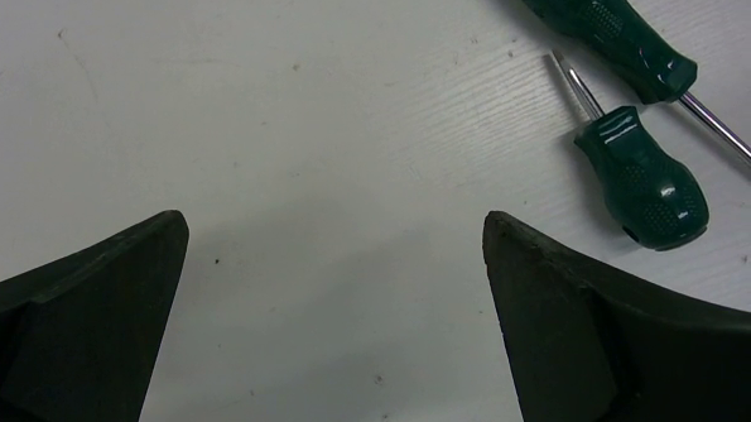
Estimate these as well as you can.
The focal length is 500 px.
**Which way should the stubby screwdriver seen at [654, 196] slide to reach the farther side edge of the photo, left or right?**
left

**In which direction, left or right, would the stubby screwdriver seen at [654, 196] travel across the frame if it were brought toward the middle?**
left

